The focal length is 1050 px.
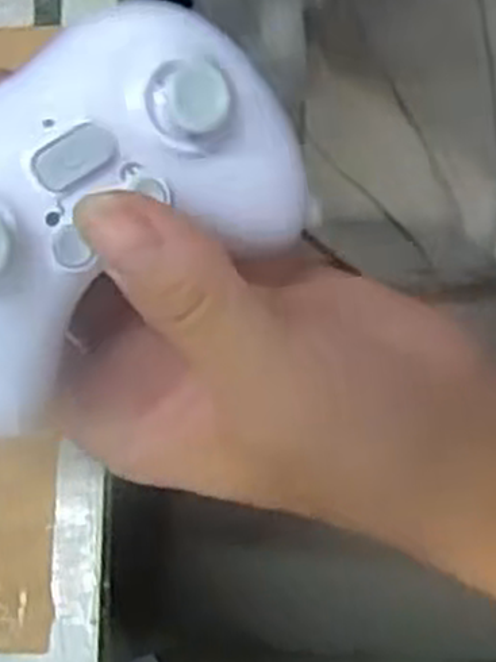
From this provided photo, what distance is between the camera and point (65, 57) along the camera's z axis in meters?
0.244

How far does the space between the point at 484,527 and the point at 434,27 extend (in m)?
0.314

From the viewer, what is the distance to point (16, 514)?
1.073 ft

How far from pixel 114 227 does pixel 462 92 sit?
337 mm

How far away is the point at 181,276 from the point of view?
0.235m

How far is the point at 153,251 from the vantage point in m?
0.233

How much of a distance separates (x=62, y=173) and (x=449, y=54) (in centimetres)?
33.5

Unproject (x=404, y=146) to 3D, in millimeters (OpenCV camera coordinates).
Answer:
(80, -94, 538)

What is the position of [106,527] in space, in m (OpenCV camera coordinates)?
(-0.044, 0.061, 0.328)

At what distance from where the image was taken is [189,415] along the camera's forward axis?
26.7 centimetres

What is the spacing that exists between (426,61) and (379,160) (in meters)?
0.054

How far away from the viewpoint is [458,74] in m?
0.522

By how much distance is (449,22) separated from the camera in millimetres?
518

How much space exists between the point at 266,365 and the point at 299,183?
0.050 meters

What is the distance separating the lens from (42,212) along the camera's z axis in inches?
9.30

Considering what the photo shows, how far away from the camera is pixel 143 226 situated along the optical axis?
0.230 metres

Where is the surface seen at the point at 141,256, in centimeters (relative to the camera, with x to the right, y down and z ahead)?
(-2.3, -1.6, 23.3)

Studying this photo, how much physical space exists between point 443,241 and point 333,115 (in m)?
0.087
